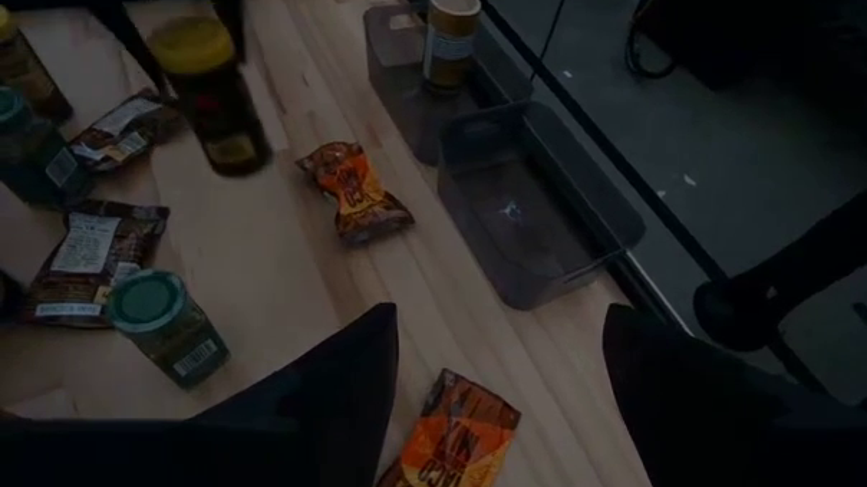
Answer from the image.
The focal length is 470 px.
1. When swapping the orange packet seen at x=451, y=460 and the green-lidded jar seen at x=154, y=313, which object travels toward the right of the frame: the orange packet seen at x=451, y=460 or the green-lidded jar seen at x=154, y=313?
the green-lidded jar
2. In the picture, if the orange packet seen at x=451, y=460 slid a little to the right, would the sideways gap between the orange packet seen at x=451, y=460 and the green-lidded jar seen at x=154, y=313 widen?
yes
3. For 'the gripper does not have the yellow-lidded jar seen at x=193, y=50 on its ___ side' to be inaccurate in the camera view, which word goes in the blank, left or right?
left
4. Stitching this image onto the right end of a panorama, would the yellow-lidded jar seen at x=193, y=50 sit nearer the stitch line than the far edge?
yes
